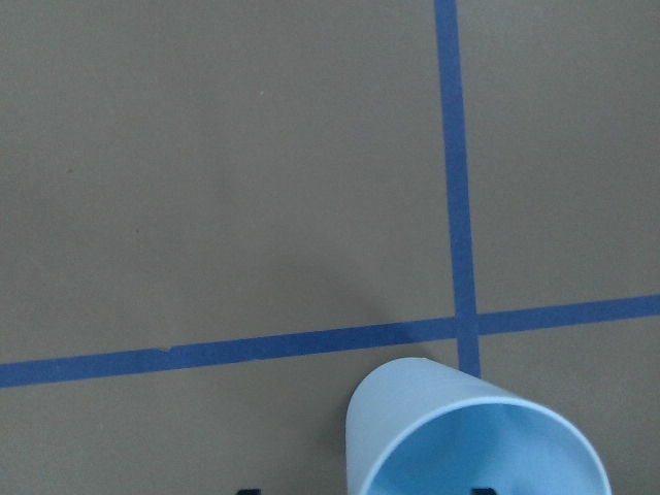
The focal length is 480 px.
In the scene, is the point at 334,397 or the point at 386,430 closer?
the point at 386,430

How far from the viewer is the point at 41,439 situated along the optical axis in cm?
20.1

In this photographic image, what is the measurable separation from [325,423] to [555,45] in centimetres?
20.0

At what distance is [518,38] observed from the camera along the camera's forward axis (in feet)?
0.70

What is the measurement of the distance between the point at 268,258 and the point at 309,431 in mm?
80

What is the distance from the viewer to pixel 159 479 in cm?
20.7

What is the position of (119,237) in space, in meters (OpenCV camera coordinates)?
(-0.088, -0.005, 0.201)

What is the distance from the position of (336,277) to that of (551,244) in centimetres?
10.1

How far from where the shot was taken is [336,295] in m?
0.21

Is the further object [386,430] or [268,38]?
[268,38]

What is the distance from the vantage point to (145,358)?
0.20 m

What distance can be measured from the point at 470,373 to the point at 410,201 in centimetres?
8.4

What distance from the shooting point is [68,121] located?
0.644 feet

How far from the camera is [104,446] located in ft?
0.67

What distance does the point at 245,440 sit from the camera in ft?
0.69

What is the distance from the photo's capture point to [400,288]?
0.704ft

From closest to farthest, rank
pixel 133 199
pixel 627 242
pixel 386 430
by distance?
pixel 386 430
pixel 133 199
pixel 627 242

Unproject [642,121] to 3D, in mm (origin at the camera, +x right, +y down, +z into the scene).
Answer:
(147, -60, 223)

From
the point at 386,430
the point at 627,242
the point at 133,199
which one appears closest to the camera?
the point at 386,430

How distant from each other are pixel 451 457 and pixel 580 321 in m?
0.09

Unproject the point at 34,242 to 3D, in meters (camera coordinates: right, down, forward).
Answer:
(-0.122, -0.003, 0.197)

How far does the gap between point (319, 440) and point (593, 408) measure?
131 millimetres
